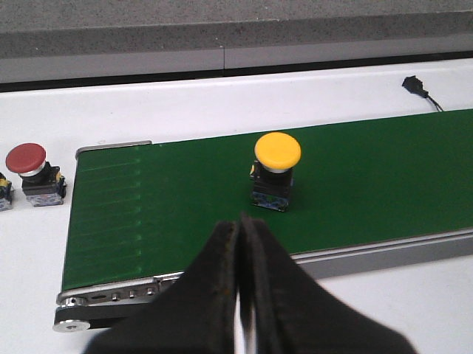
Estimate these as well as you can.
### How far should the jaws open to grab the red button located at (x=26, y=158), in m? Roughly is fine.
0.04 meters.

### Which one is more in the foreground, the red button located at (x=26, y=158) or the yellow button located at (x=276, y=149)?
The yellow button.

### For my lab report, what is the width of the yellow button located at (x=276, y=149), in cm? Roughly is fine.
4 centimeters.

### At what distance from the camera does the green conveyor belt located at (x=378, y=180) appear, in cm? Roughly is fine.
37 centimeters.

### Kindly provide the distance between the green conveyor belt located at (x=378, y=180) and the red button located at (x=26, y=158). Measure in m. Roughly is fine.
0.36 meters.

